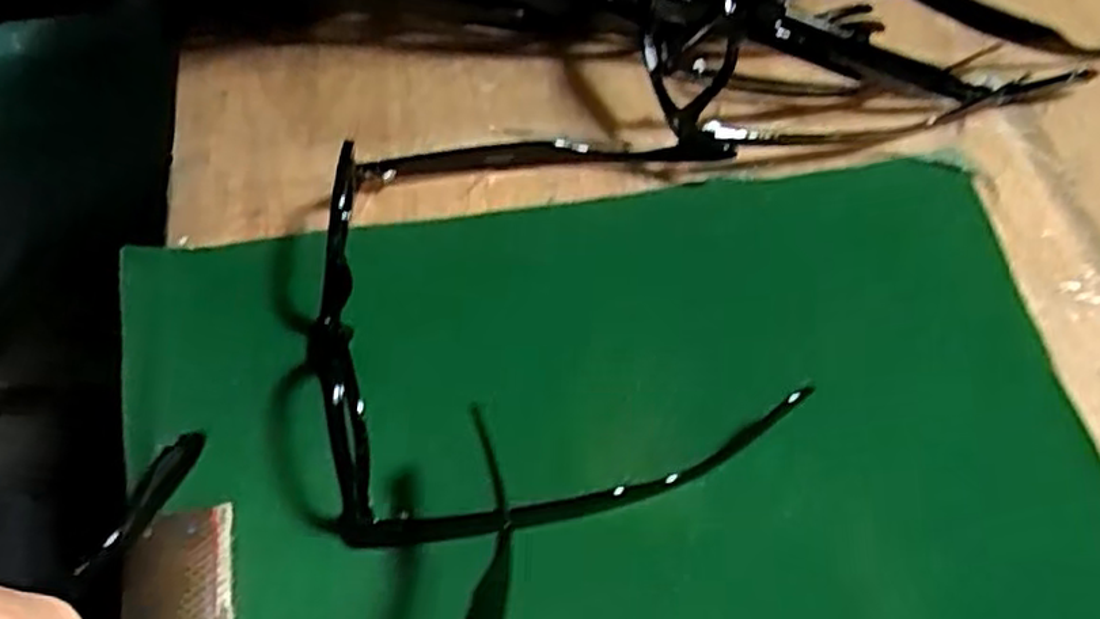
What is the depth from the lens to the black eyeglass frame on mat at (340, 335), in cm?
30.2
